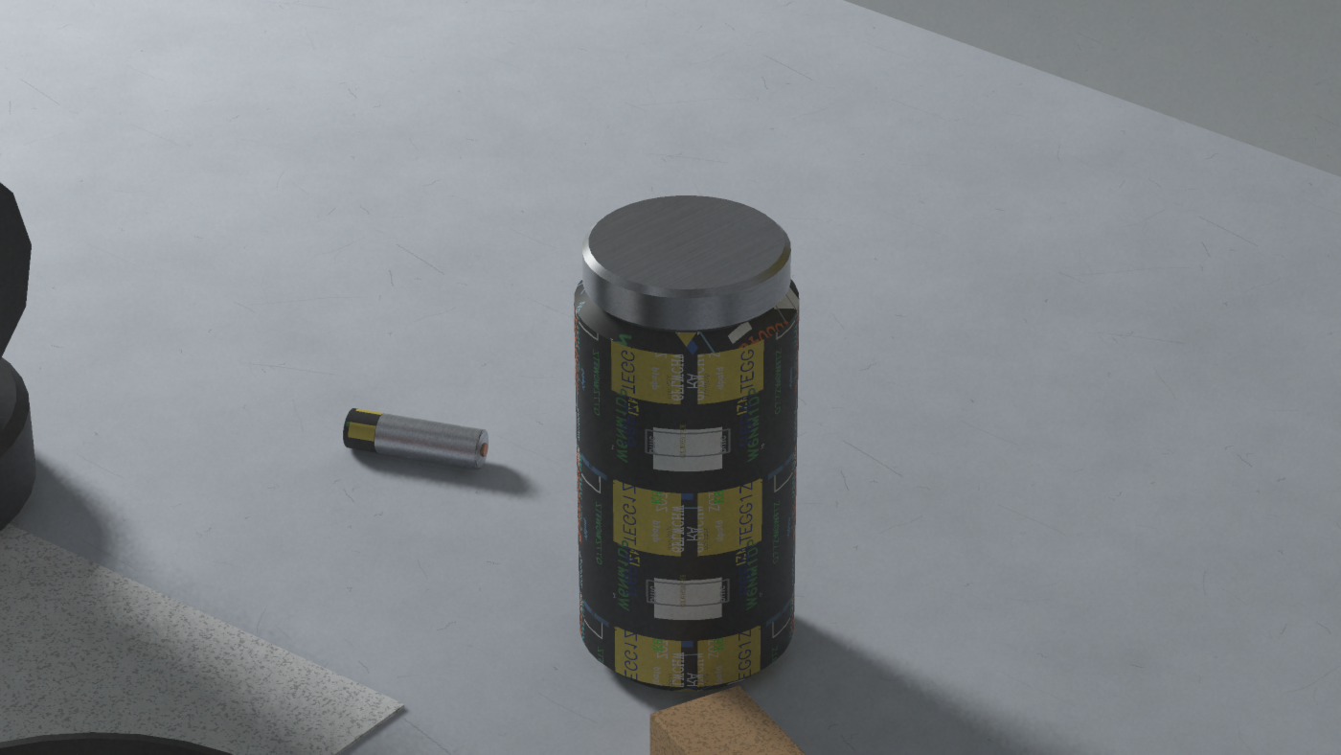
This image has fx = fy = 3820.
How far is the battery located at (416, 438) beyond the spot at pixel (654, 279) as seen from the camera?
[1] 0.29 m
[2] 0.07 m
[3] 0.18 m
[4] 0.12 m
Answer: 3
Calculate the distance from the spot at pixel (689, 315) to the jar located at (686, 442).
[1] 0.02 m
[2] 0.04 m
Answer: 2
Need depth of the spot at pixel (682, 466) from the camera.
[1] 2.19 m
[2] 1.18 m
[3] 4.09 m
[4] 7.63 m
Answer: 2
Can you tell me whether the jar located at (686, 442) or the spot at pixel (492, 342) is closer to the camera?
[1] the spot at pixel (492, 342)
[2] the jar located at (686, 442)
Answer: 2
Would the spot at pixel (593, 540) be farther from the viewpoint than the spot at pixel (1328, 112)?
[1] Yes
[2] No
Answer: 2
